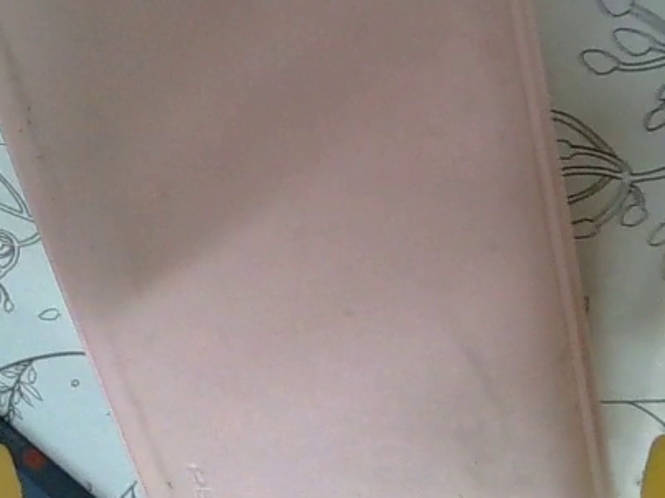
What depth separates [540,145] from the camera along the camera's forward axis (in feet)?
0.353

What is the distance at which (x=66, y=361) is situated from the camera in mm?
166

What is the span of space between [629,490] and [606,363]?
0.029m

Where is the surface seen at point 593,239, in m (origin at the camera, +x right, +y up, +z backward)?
(0.045, 0.002, -0.113)

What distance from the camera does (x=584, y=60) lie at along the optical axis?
0.337 ft

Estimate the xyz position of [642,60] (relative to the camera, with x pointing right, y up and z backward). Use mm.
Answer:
(49, 30, -100)

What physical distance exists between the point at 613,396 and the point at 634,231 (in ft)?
0.107

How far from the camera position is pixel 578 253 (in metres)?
0.114

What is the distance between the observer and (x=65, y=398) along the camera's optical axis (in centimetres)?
17.1

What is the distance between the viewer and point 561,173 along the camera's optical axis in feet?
0.360

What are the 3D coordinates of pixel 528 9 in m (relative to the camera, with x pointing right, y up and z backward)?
(0.031, 0.038, -0.101)

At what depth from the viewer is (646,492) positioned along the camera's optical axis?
9.7 centimetres

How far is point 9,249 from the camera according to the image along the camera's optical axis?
15.9 cm

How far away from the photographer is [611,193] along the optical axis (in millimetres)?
109
